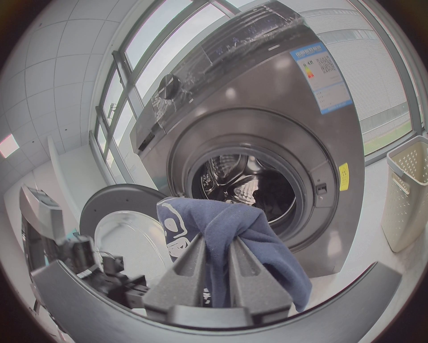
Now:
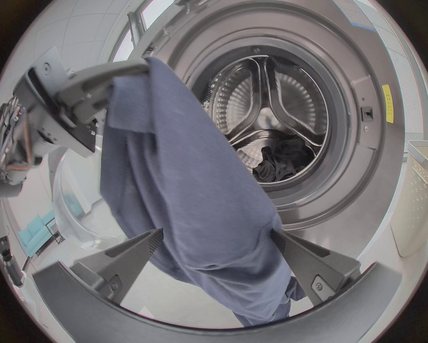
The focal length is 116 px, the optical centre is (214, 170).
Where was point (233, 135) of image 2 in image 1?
[229, 178]
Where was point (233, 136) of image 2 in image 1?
[229, 179]
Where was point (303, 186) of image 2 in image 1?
[280, 231]
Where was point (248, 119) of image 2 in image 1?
[240, 165]
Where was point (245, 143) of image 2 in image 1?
[239, 184]
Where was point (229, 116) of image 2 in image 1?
[223, 163]
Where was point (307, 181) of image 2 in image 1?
[283, 227]
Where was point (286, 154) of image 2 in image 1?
[273, 193]
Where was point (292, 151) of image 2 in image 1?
[278, 190]
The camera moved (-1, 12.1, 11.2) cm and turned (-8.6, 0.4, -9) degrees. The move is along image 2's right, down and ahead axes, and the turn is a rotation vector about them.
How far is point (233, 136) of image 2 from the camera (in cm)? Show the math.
Match in image 1: (229, 179)
Lens distortion: small
With the camera's turn undone = (229, 179) rotated by (8.6, -0.4, 9) degrees = (228, 164)
Disparity in y = 164 - 136 = 28 px
Pixels from centre = 164 - 170 = -6 px
Depth = (focal length · move down - pixels from centre · move ahead) / disparity = (116 · 12.1 - (-6) · 11.2) / 28 = (1403.6 - (-67.2)) / 28 = 1470.8 / 28 = 52.5 cm
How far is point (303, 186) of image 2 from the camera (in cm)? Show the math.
Match in image 1: (280, 231)
Lens distortion: too large to triangulate
Depth by eye ≈ 17.8 cm
